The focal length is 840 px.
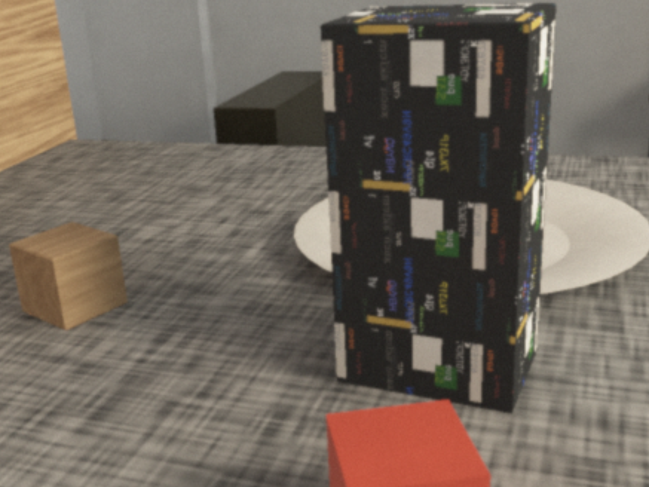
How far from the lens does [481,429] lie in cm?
39.2

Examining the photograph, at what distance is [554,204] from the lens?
2.122ft

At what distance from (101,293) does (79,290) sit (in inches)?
0.68

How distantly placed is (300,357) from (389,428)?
6.15 inches

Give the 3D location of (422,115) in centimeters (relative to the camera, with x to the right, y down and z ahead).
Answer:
(4.2, -5.5, 36.7)

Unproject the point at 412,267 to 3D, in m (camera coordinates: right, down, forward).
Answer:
(0.041, 0.012, 0.396)

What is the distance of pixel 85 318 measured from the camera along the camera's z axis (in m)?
0.514

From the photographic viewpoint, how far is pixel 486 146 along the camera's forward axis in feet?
1.185

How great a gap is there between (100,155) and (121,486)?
0.588m

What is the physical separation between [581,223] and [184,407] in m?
0.331

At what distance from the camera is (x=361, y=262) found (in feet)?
1.329

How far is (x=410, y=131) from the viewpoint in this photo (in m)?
0.372

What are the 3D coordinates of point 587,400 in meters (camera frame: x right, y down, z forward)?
(0.127, 0.076, 0.412)

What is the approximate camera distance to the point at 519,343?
399mm

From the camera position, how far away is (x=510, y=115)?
35.3 cm

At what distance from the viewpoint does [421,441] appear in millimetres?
303

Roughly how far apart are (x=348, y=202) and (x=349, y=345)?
0.076m
